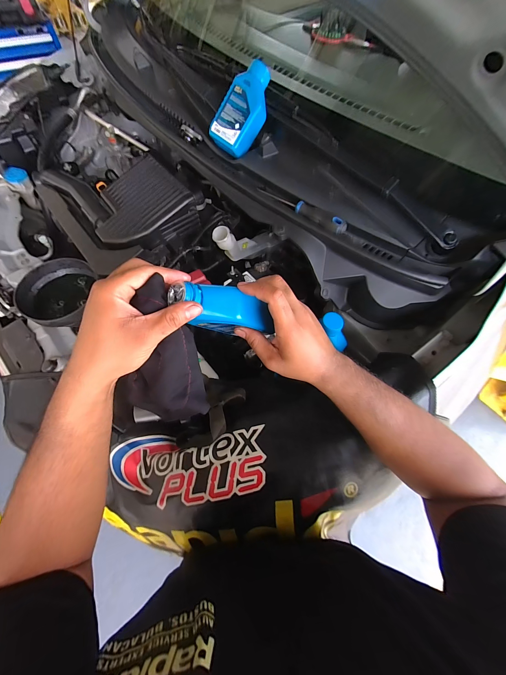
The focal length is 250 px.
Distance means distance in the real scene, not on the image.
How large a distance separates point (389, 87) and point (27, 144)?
113.6 centimetres

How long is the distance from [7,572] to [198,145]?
0.713 m

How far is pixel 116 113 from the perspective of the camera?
0.876 metres

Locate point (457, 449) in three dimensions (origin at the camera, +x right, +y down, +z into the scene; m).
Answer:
(0.241, 0.132, 0.295)

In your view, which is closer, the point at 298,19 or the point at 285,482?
the point at 285,482

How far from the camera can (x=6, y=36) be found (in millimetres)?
1488

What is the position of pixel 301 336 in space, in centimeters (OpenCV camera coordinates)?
(5.3, -0.1, 27.4)

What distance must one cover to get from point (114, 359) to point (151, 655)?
226 millimetres

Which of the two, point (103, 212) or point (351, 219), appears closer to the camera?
point (351, 219)

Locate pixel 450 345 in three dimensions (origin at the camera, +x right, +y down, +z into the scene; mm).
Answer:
(338, 13, 429)

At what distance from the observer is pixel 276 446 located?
0.373 m

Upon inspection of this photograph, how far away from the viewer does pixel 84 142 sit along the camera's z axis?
101.4 cm

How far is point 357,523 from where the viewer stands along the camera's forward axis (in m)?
1.351

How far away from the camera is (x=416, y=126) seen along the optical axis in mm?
484

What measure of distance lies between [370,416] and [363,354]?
0.267 m

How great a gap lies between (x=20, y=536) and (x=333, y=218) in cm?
55.6

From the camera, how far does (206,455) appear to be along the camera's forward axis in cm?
39.0

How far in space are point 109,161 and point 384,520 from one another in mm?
2091

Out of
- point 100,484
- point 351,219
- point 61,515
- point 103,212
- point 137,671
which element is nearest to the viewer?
point 137,671

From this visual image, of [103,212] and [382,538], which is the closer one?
[103,212]

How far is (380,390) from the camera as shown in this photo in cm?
30.6

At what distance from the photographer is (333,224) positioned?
1.386ft

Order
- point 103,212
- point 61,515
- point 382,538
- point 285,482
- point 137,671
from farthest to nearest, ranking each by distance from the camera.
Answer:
point 382,538, point 103,212, point 285,482, point 61,515, point 137,671
